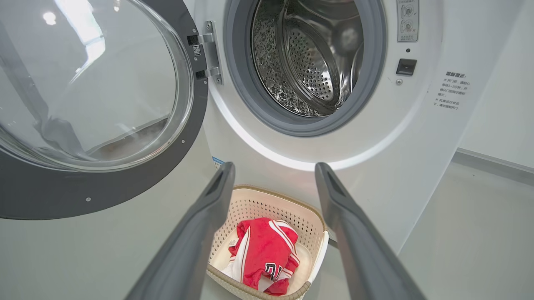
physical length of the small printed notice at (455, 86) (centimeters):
4.4
